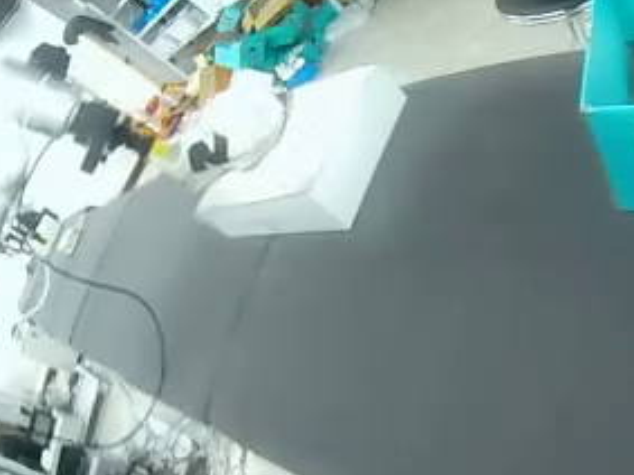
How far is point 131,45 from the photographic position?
4.688 m

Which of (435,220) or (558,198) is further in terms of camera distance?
(435,220)

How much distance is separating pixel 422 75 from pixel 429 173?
1.809 metres

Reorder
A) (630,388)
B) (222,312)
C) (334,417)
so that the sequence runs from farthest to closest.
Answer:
1. (222,312)
2. (334,417)
3. (630,388)

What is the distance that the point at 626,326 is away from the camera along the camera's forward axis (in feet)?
1.261

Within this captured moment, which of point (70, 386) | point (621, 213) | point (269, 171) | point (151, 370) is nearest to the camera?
point (621, 213)

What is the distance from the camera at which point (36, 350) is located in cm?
341.8

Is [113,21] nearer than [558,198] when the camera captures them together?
No

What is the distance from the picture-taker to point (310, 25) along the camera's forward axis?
3.376 m

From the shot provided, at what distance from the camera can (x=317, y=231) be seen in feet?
2.654

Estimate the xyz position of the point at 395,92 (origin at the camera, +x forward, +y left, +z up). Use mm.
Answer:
(820, -129, 263)

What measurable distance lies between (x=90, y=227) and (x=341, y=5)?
243.8 centimetres

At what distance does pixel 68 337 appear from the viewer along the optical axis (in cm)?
174.2

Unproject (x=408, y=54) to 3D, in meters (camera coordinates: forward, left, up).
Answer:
(2.507, -0.463, 1.046)

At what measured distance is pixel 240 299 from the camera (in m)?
0.876

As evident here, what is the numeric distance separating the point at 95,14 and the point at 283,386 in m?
5.118

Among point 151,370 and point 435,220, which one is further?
point 151,370

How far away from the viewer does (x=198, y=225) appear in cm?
118.8

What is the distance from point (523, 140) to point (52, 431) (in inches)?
135.19

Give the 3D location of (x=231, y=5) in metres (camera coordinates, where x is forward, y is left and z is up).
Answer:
(3.544, 0.771, 1.921)

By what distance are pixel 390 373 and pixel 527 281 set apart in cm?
20.0

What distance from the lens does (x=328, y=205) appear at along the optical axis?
722 mm

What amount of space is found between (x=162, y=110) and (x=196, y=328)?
4.561m
